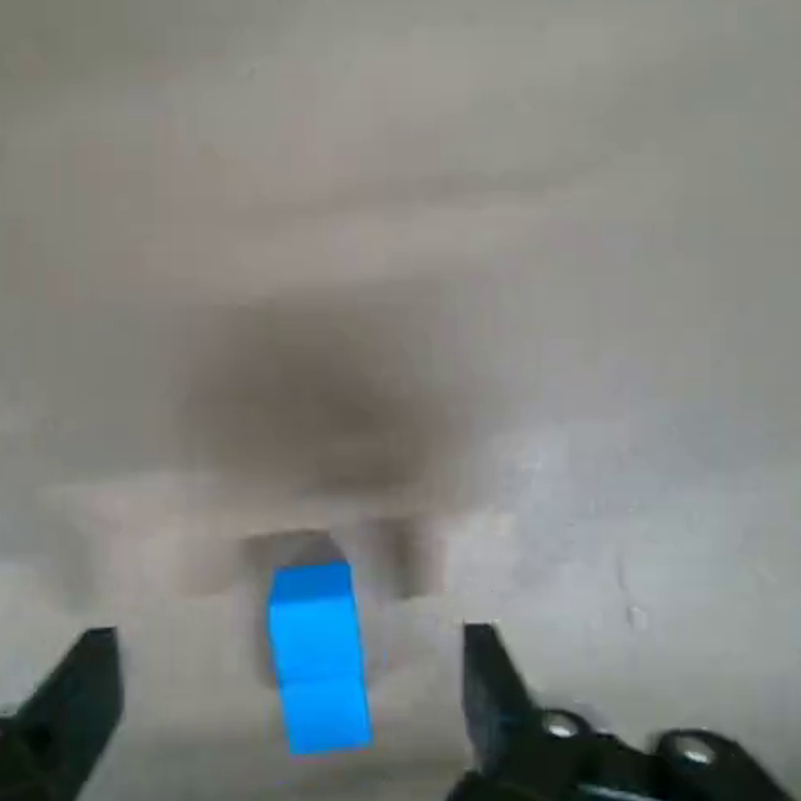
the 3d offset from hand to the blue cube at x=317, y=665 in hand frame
right by 0.5 centimetres, down by 0.1 centimetres, back by 1.2 centimetres
